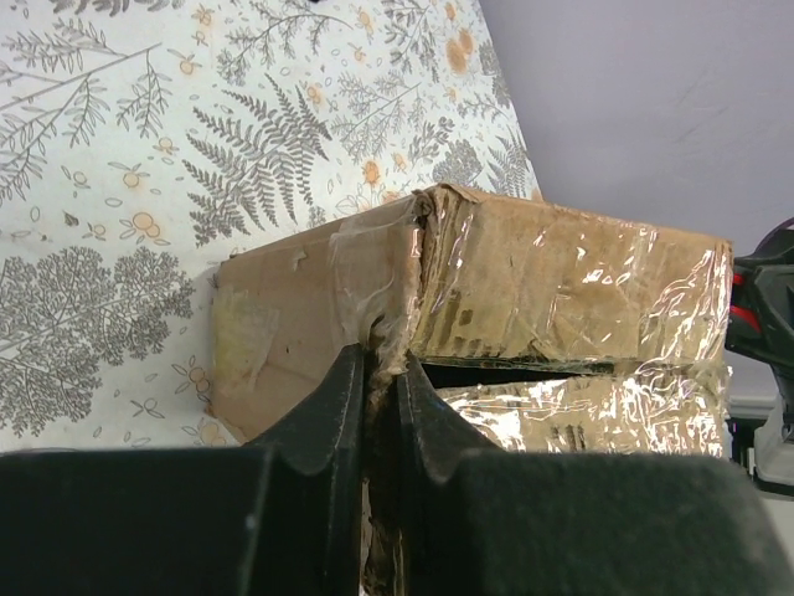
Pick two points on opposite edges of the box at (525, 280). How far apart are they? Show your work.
Physical span ≈ 26.5 cm
Edge pixels: (214, 333), (730, 246)
Apparent span = √((730 - 214)² + (333 - 246)²) = 523 px
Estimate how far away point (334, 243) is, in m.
0.17
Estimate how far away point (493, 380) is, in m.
0.17
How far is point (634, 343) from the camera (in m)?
0.17
